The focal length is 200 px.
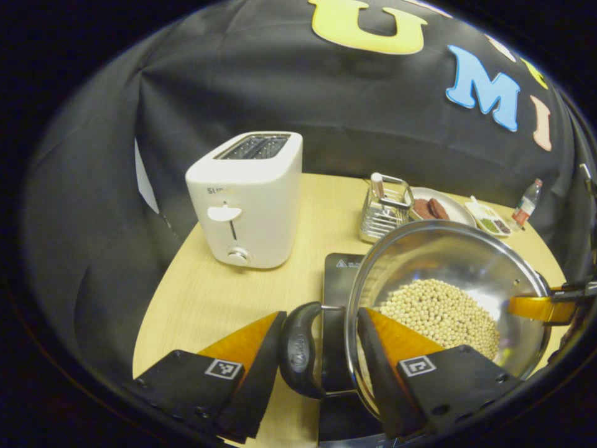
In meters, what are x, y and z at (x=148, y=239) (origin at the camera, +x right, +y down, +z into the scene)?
(-0.503, 0.053, 0.526)

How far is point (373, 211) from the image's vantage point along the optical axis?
33.8 cm

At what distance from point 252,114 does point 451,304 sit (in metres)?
0.625

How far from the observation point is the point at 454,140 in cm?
42.4

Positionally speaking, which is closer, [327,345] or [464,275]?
[327,345]

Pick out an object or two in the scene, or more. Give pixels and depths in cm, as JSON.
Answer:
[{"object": "bench", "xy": [210, 299], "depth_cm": 25.6}, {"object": "toaster", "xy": [247, 199], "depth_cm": 21.0}, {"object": "steel pot", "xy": [446, 293], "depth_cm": 18.6}, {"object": "induction cooktop", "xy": [341, 274], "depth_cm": 24.6}]

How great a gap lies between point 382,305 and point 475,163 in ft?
2.218

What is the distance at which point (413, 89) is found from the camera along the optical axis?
1.143ft

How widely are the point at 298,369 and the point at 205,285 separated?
0.244 meters

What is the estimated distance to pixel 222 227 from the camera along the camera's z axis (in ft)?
0.776

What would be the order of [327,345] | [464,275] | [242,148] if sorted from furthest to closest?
[242,148]
[464,275]
[327,345]

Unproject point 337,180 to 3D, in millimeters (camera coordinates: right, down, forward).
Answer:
(115, -148, 567)

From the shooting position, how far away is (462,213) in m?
0.436

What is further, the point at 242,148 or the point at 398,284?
the point at 242,148

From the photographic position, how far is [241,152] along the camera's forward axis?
0.268 meters

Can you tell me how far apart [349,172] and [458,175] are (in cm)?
39.6

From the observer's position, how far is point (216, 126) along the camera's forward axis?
0.484 metres

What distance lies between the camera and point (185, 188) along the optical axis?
2.045ft
